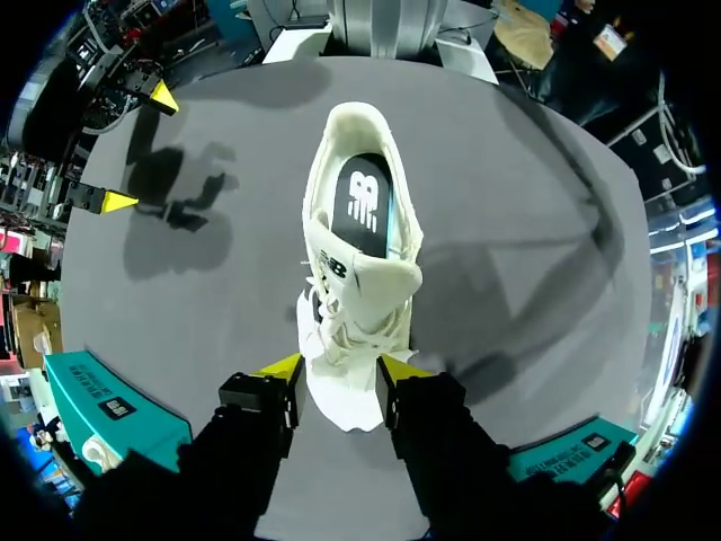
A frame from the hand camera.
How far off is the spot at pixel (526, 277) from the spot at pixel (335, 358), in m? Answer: 0.252 m.
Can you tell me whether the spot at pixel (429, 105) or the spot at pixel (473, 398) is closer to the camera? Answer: The spot at pixel (473, 398).
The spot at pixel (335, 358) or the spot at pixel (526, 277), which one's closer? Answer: The spot at pixel (335, 358).
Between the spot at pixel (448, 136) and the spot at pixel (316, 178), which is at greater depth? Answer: The spot at pixel (448, 136).
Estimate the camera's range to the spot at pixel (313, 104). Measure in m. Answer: 0.279 m.
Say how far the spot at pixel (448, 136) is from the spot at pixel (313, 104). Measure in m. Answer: 0.195 m.
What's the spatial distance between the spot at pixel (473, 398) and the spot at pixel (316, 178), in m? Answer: 0.296 m.
